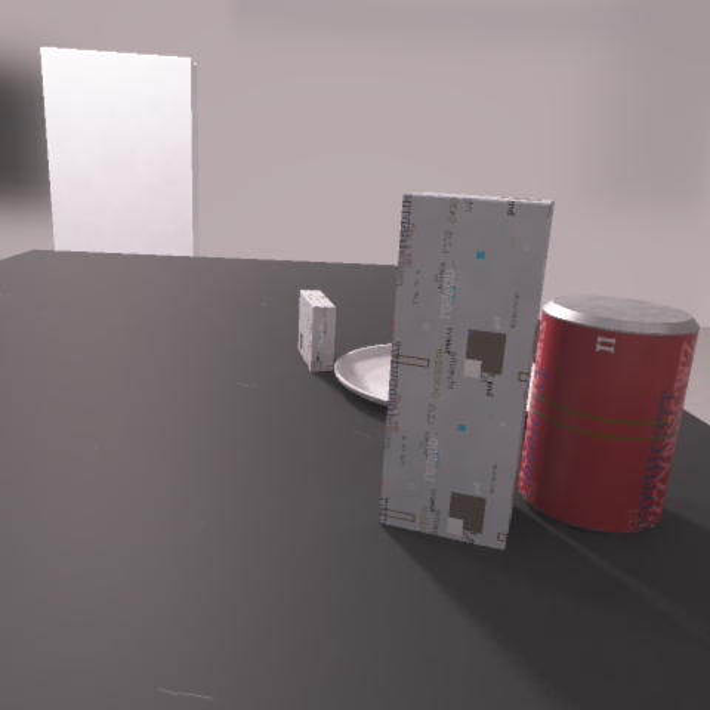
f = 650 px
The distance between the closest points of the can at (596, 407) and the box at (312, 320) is 8.8 inches.
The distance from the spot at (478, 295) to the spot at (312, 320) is 11.0 inches.
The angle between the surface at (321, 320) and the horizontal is 90 degrees.
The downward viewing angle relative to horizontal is 16 degrees.
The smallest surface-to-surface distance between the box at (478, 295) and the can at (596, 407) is 0.2 inches.
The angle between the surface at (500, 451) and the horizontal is 90 degrees.
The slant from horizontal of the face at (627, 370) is 90 degrees.
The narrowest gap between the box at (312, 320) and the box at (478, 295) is 8.2 inches.
